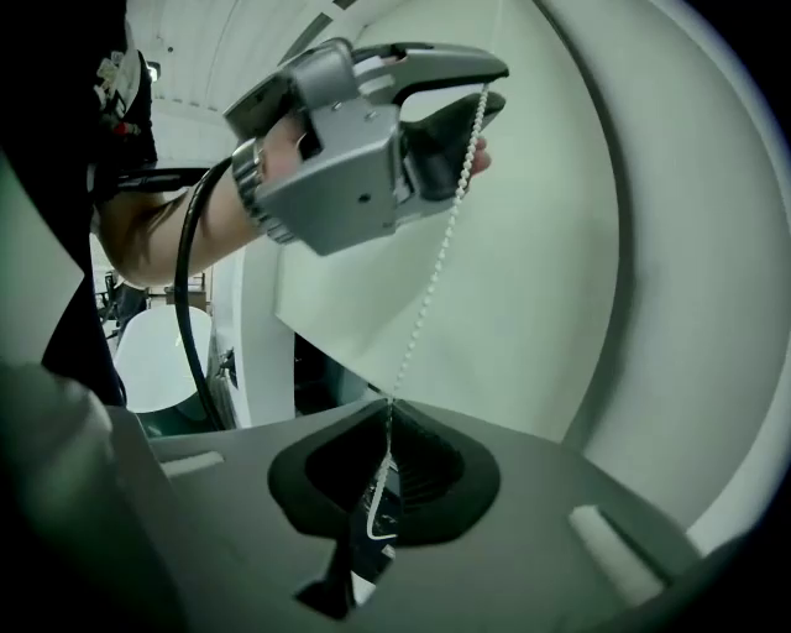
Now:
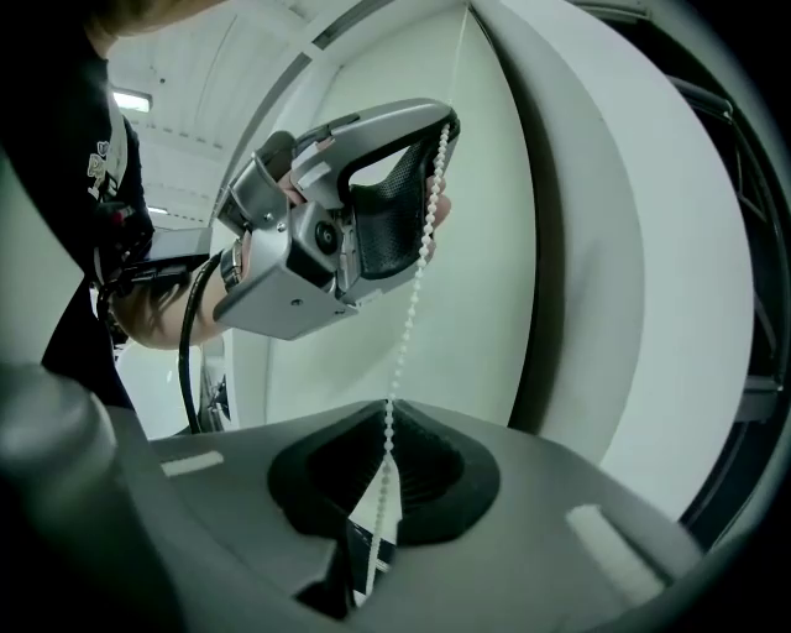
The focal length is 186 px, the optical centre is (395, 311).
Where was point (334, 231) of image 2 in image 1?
moved
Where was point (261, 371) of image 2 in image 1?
[271, 332]
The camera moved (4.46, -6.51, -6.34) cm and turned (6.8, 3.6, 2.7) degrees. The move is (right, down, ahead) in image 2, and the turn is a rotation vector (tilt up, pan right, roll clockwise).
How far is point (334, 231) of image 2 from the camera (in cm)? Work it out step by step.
Same point in image 1: it moved, so can't triangulate
Depth by eye ≈ 11.0 cm
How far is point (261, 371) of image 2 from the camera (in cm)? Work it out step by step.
Same point in image 1: (271, 332)
Lens distortion: too large to triangulate
Depth by eye ≈ 57.7 cm
